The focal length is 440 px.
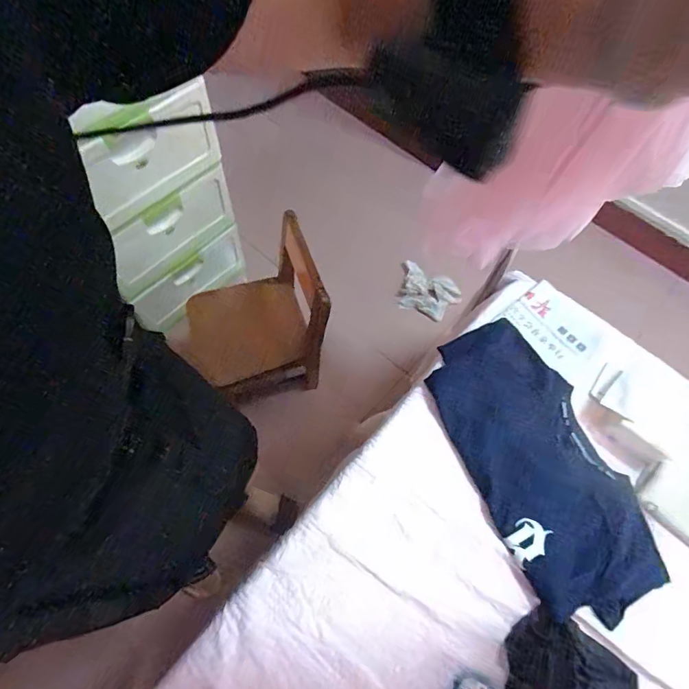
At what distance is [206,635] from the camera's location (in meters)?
0.590

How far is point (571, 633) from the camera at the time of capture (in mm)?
603

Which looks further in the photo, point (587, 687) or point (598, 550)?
point (598, 550)

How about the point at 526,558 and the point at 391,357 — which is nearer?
the point at 526,558

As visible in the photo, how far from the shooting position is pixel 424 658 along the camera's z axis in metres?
0.589

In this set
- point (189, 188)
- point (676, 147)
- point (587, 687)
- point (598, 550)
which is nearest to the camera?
point (676, 147)

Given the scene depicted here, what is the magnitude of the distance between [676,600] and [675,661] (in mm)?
76

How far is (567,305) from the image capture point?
32.09 inches

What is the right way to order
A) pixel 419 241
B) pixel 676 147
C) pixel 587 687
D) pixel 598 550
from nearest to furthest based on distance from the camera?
pixel 676 147, pixel 587 687, pixel 598 550, pixel 419 241

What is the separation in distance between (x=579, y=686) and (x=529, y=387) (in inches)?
16.17

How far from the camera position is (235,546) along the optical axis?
1.079m

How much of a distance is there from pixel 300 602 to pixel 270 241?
44.08 inches

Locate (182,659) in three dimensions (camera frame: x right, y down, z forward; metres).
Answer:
(-0.217, 0.420, 0.581)

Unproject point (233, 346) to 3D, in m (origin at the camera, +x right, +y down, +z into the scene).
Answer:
(-0.285, 0.006, 1.119)

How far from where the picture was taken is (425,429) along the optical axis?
717 millimetres

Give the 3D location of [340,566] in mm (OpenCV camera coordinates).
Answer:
(-5, 318, 623)

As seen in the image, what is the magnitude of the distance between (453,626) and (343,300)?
1010 mm

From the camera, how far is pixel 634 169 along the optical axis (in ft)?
1.780

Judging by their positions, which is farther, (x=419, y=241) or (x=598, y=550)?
(x=419, y=241)

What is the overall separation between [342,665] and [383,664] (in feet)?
0.181

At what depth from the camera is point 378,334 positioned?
1.441m

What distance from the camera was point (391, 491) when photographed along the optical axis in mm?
677

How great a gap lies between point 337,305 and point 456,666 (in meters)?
1.040
